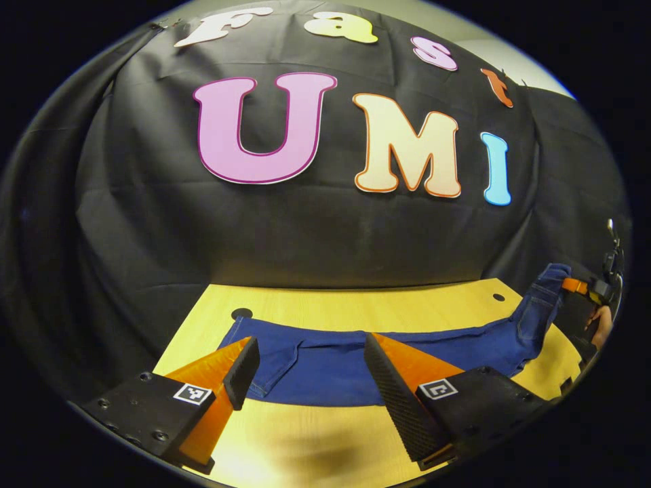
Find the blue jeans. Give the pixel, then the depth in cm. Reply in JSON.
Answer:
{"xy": [343, 359], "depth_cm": 34.6}

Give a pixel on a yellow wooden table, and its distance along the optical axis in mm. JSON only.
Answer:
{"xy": [350, 305], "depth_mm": 547}

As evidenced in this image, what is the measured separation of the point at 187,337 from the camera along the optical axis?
0.36m

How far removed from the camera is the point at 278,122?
0.39 metres

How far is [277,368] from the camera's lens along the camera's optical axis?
310 mm

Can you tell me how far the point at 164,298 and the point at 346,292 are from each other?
0.57m

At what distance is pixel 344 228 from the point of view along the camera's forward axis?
51.8 cm

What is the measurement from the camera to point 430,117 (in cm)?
43.0

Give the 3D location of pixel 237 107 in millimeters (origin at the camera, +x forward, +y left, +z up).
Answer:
(353, 183, 339)

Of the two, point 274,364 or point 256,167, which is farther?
point 256,167

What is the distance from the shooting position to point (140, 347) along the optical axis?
18.99 inches

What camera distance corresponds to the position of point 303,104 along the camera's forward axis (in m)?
0.38

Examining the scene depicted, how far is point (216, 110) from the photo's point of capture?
0.35 m

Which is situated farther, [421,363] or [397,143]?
[397,143]

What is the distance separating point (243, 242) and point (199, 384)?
475 mm

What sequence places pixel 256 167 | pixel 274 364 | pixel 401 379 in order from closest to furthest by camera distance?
1. pixel 401 379
2. pixel 274 364
3. pixel 256 167

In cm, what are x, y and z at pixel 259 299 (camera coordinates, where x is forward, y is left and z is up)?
(53.7, 17.4, -16.9)

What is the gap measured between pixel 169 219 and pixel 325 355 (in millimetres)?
513

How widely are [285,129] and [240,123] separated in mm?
100
